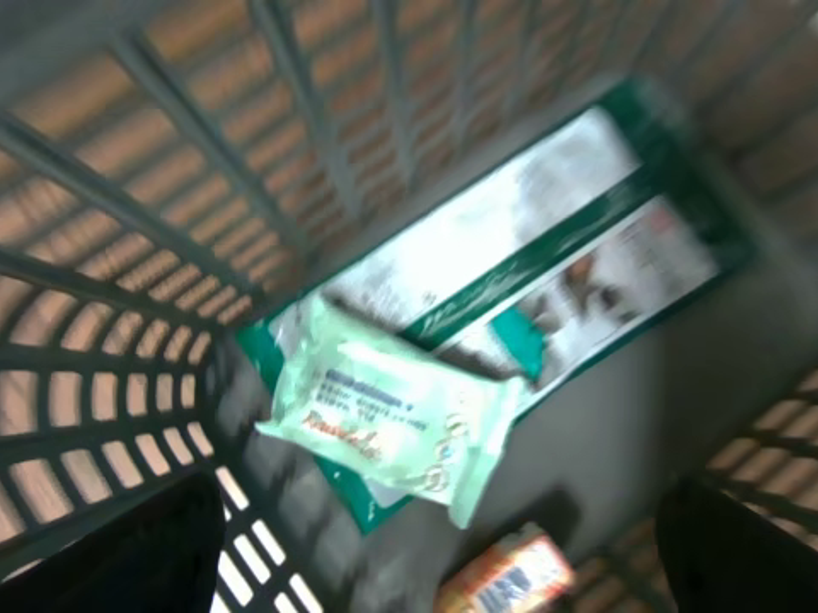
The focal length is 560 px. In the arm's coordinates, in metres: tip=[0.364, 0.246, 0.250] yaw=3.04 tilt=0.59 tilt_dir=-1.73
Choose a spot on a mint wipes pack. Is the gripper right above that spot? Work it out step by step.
Mint wipes pack: at (382, 409)
Spot straight below the gripper: (418, 419)
Error right in the picture ≈ -0.020 m
Error up in the picture ≈ 0.005 m
Picture right, in the arm's axes = (cos(yaw), sin(yaw)) = (cos(3.04), sin(3.04)) = (-0.995, 0.101)
Picture up, in the arm's axes = (-sin(yaw), cos(yaw)) = (-0.101, -0.995)
Move = error right × picture right + error up × picture up = -0.020 × (-0.995, 0.101) + 0.005 × (-0.101, -0.995) = (0.019, -0.007) m
Goal = tip + move = (0.364, 0.246) + (0.019, -0.007) = (0.383, 0.239) m
Distance to move = √(0.019² + (-0.007)²) = 0.02025 m
Lined up (within 0.02 m)? 0.02025 ≥ 0.02, so no
